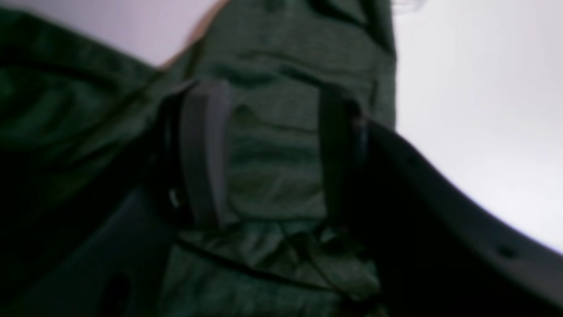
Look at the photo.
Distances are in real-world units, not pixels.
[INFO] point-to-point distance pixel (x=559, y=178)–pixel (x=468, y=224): 11 inches
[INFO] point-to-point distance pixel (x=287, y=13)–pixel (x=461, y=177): 7 inches
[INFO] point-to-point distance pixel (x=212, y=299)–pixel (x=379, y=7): 9 inches
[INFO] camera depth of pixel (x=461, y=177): 10 inches
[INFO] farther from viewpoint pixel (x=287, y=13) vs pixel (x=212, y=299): pixel (x=287, y=13)
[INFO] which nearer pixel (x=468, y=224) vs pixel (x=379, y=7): pixel (x=468, y=224)
